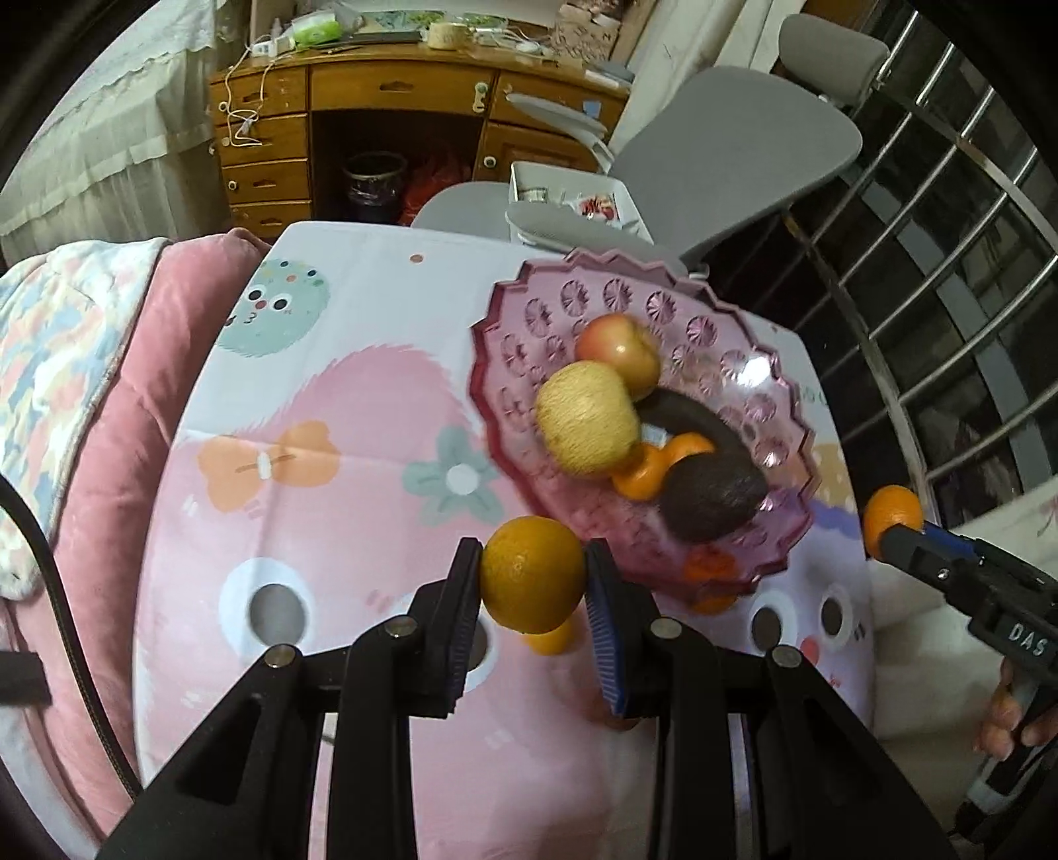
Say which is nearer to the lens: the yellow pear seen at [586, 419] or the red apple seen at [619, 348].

Closer: the yellow pear

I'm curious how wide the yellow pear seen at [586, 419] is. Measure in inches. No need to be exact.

About 2 inches across.

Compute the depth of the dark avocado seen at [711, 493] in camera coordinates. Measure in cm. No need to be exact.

Roughly 21 centimeters.

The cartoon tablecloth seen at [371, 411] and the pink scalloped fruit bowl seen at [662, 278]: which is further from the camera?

The pink scalloped fruit bowl is deeper.

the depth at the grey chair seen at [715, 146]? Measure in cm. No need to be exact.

It's roughly 48 centimeters from the lens.

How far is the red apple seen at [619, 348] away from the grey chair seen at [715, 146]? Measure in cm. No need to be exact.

Best guess: 53 centimeters.

